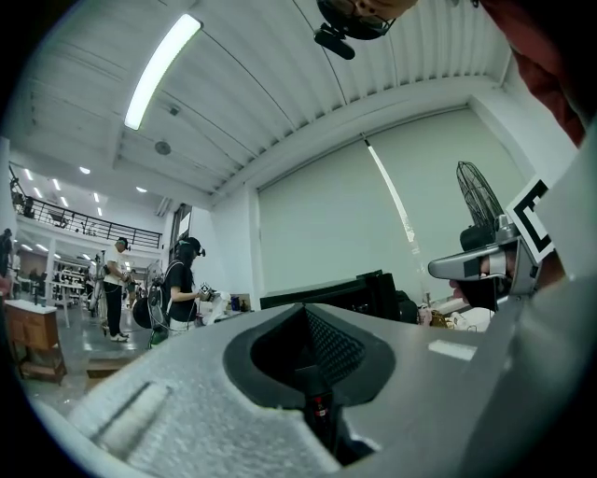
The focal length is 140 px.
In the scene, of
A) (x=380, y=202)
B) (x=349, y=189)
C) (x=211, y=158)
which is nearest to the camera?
(x=380, y=202)

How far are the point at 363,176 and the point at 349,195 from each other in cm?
27.6

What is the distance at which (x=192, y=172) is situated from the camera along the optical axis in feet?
6.035

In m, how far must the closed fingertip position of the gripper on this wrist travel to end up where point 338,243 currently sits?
1.405

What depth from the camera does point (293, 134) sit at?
1670 mm

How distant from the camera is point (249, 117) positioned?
4.345ft

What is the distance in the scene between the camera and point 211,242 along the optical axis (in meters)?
2.330

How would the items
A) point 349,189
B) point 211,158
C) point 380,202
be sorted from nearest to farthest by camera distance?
point 380,202
point 349,189
point 211,158

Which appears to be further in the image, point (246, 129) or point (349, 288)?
point (246, 129)

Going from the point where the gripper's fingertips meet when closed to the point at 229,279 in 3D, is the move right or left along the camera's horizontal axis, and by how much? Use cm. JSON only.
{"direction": "left", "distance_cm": 102.6}

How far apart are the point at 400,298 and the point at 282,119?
2.352 m

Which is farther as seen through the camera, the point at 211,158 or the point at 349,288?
the point at 211,158

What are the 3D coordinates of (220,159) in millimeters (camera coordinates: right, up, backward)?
(-1194, 1164, -1795)

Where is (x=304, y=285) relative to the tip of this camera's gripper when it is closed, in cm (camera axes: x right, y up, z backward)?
(4.4, -50.4, -144.0)

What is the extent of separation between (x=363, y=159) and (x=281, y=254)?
155.3cm

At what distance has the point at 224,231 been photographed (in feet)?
7.095

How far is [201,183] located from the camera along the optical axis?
7.030 feet

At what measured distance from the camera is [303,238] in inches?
65.51

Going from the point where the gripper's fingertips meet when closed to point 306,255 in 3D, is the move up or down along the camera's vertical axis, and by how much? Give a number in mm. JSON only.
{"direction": "down", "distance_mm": 166}

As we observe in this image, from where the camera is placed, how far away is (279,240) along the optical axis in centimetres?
183.1

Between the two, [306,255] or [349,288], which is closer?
[349,288]

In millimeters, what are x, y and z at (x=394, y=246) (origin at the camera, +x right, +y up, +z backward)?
(895, -92, -1190)

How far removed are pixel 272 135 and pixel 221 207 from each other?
1.537m

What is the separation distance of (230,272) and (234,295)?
34.6 centimetres

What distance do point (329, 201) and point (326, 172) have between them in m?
0.415

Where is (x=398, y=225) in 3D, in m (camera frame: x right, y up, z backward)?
(0.956, 0.106, -1.196)

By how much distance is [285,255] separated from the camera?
1.739 meters
